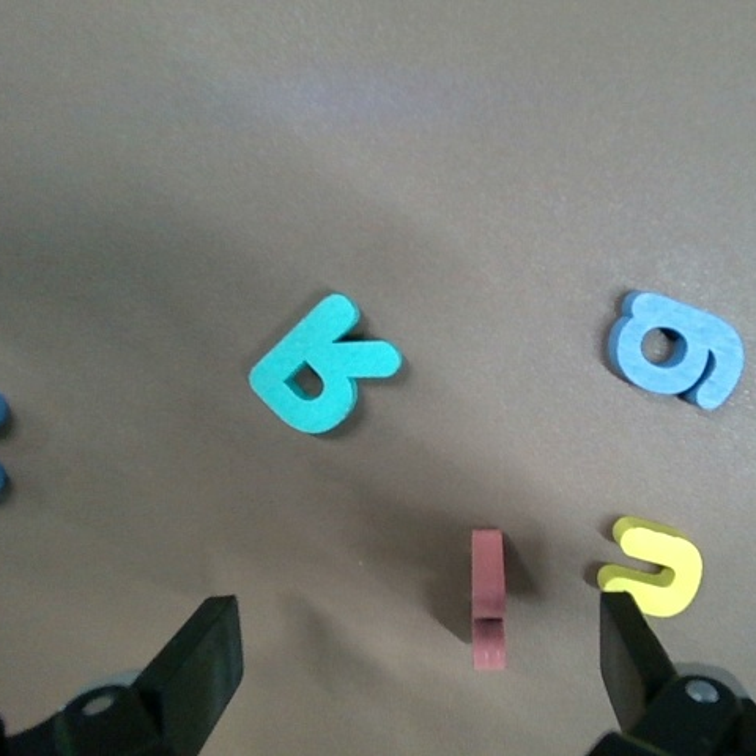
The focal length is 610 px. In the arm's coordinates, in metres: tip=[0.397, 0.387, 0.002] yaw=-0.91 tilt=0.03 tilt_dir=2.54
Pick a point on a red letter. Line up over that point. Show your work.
Red letter: pixel (490, 599)
Spot straight below the gripper: (423, 591)
Gap right in the image ≈ 0.018 m
Gap up in the image ≈ 0.009 m
Image right, in the arm's axes = (cos(yaw), sin(yaw)) = (cos(-0.91), sin(-0.91)) = (0.614, -0.790)
Image up, in the arm's axes = (-sin(yaw), cos(yaw)) = (0.790, 0.614)
Move = gap right × image right + gap up × image up = 0.018 × (0.614, -0.790) + 0.009 × (0.790, 0.614) = (0.018, -0.009) m
Target = tip + move = (0.397, 0.387) + (0.018, -0.009) = (0.415, 0.378) m
Distance to move = √(0.018² + (-0.009)²) = 0.02012 m
Lined up already (within 0.02 m)? 0.02012 ≥ 0.02, so no
